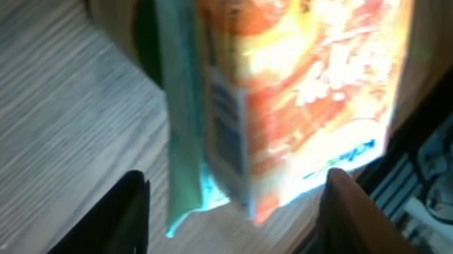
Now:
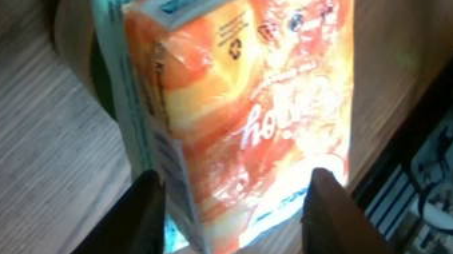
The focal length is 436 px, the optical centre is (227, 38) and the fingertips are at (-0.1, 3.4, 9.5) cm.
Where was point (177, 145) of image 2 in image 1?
[240, 94]
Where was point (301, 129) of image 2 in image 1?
[352, 92]
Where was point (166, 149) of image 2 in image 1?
[223, 100]
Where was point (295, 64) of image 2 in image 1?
[356, 26]
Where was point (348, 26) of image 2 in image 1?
out of view
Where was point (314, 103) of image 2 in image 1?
[367, 67]
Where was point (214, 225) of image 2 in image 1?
[262, 179]
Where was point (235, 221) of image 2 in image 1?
[282, 178]
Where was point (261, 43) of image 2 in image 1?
out of view
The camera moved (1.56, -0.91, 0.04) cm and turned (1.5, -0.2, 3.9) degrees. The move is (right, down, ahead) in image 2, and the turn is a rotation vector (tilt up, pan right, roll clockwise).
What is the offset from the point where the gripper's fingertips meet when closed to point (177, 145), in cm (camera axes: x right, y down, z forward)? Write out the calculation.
In image 1: (240, 94)
Lens distortion: small
With the camera's turn undone = (240, 94) rotated by (-1.5, 0.2, -3.9) degrees = (246, 105)
Disparity in x = 246 - 177 = 69 px
Pixels from centre = 246 - 227 = 19 px
Depth = (focal length × move right - pixels from centre × move ahead) / disparity = (436 × 1.56 - 19 × 0.04) / 69 = (680.16 - 0.76) / 69 = 679.4 / 69 = 9.8 cm
Right of the camera = (x - centre x) × depth / focal length = (177 - 227) × 9.8 / 436 = -1.1 cm
Down from the camera = (y - centre y) × depth / focal length = (145 - 38) × 9.8 / 436 = 2.4 cm
From the fingertips = (right, down, depth) - fingertips = (-1.1, 2.4, 9.8) - (-0.1, 3.4, 9.5) = (-1.0, -1.0, 0.3) cm
Is that point where the fingertips would close? maybe
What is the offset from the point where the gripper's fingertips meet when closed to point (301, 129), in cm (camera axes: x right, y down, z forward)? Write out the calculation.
In image 1: (352, 92)
Lens distortion: small
With the camera's turn undone = (352, 92) rotated by (-1.5, 0.2, -3.9) degrees = (358, 95)
Disparity in x = 358 - 301 = 57 px
Pixels from centre = 358 - 227 = 131 px
Depth = (focal length × move right - pixels from centre × move ahead) / disparity = (436 × 1.56 - 131 × 0.04) / 57 = (680.16 - 5.24) / 57 = 674.92 / 57 = 11.8 cm
Right of the camera = (x - centre x) × depth / focal length = (301 - 227) × 11.8 / 436 = 2.0 cm
Down from the camera = (y - centre y) × depth / focal length = (129 - 38) × 11.8 / 436 = 2.5 cm
From the fingertips = (right, down, depth) - fingertips = (2.0, 2.5, 11.8) - (-0.1, 3.4, 9.5) = (2.1, -0.9, 2.3) cm
Is that point where the fingertips would close? no
